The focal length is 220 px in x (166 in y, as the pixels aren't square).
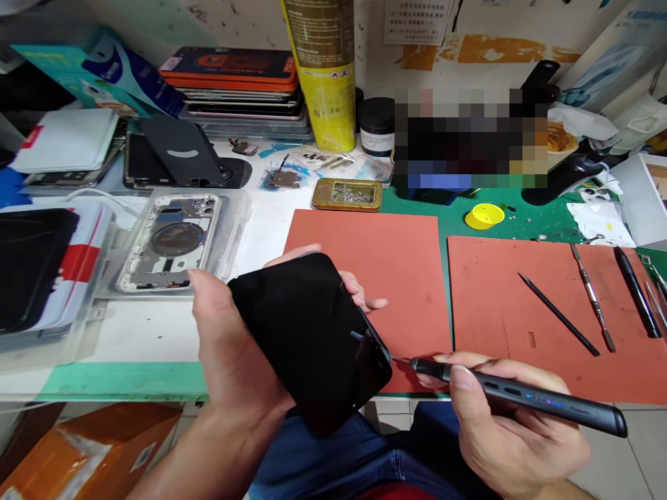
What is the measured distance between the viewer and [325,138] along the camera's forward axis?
33.3 cm

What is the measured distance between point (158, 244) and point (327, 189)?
202mm

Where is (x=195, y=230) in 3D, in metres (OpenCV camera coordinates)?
(-0.146, -0.029, 0.275)

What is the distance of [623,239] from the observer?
233 mm

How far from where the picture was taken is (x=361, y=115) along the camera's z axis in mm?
293

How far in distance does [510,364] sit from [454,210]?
0.237m

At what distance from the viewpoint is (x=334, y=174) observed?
1.077 feet

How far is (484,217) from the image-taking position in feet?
0.820

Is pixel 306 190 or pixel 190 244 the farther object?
pixel 306 190

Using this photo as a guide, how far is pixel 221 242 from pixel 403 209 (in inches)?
8.88

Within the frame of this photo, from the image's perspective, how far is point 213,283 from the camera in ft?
0.449

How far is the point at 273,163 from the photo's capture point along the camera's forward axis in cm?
34.3

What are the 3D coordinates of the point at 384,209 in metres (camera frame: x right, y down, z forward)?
(0.071, -0.074, 0.291)

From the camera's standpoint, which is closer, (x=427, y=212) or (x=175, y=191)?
(x=427, y=212)

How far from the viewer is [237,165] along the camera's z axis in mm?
353

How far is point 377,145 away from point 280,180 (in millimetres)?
152

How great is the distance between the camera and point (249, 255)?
27.7 cm

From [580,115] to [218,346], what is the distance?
53.6 cm

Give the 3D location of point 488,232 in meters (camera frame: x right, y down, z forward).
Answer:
(0.208, -0.031, 0.264)

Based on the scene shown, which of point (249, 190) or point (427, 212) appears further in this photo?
point (249, 190)

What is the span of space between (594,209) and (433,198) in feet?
0.776
